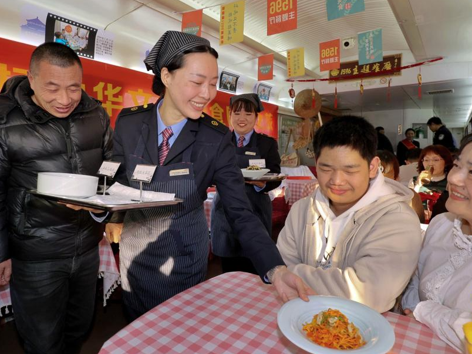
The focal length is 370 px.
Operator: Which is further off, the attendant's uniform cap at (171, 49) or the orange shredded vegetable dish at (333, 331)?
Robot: The attendant's uniform cap.
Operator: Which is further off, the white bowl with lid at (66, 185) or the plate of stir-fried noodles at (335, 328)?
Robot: The white bowl with lid.
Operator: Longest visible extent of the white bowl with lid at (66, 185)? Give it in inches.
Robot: 7.6 in.
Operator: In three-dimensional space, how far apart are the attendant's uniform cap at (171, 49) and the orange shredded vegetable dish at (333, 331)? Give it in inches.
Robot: 40.4 in.
